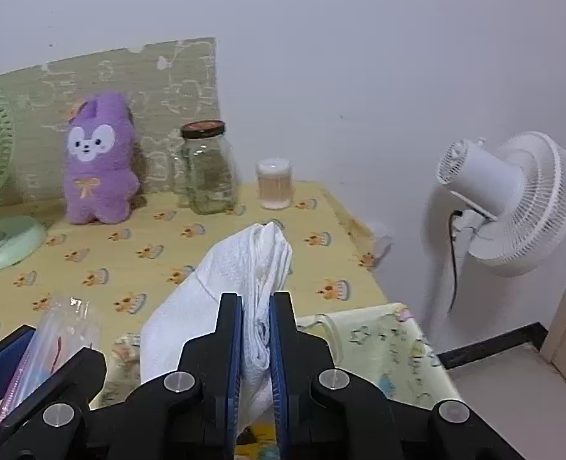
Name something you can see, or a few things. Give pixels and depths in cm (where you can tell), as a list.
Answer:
- yellow patterned storage box (388, 341): 26.1 cm
- folded white cloth (213, 294)
- white fan (507, 203): 62.2 cm

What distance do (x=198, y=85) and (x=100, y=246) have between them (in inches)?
12.84

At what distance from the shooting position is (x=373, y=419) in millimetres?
69

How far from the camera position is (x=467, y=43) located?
2.204 ft

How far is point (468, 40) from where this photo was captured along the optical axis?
0.670 metres

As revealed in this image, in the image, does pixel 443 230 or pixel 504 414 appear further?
pixel 504 414

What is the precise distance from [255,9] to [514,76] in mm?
594

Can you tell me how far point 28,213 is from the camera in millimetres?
630

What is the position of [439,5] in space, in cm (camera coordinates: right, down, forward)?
(32.1, -43.5, 62.9)

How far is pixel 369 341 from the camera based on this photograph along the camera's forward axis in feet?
0.855

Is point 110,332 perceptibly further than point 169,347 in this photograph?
Yes

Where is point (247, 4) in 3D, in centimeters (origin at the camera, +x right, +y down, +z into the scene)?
(-5.6, -38.8, 58.6)

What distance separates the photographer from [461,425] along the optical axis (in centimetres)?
6.6

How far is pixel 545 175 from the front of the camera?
56.5 cm

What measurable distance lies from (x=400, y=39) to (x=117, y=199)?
592mm

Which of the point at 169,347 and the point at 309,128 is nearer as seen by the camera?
the point at 169,347

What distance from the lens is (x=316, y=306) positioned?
411 mm

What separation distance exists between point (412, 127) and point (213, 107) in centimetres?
39.9
